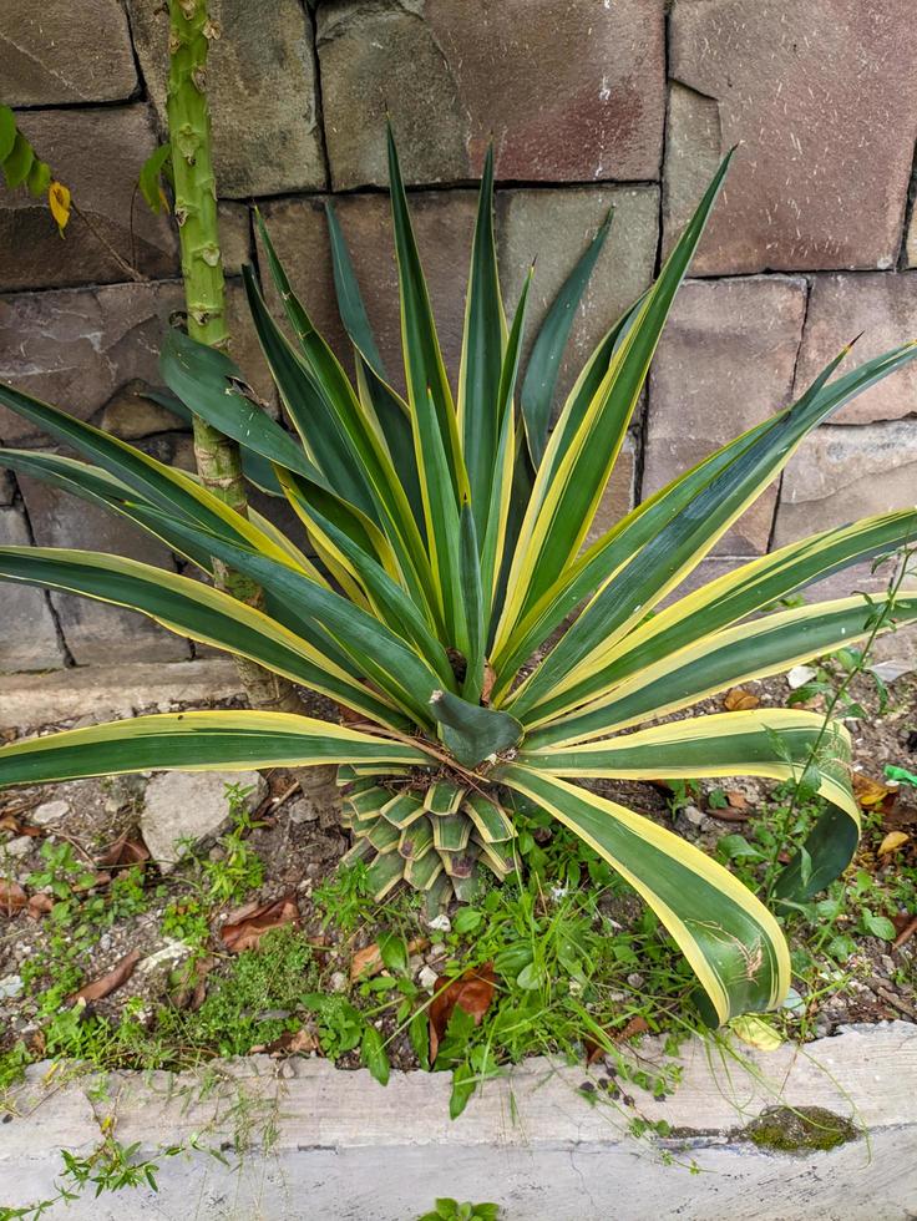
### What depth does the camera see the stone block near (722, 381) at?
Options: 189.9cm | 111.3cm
111.3cm

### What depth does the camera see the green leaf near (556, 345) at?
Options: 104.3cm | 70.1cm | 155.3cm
104.3cm

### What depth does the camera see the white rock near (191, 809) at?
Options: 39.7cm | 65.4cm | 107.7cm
107.7cm

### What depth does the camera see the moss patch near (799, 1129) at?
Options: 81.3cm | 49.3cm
81.3cm

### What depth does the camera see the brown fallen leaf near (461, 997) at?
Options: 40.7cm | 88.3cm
88.3cm

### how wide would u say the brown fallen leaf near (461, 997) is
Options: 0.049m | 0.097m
0.049m

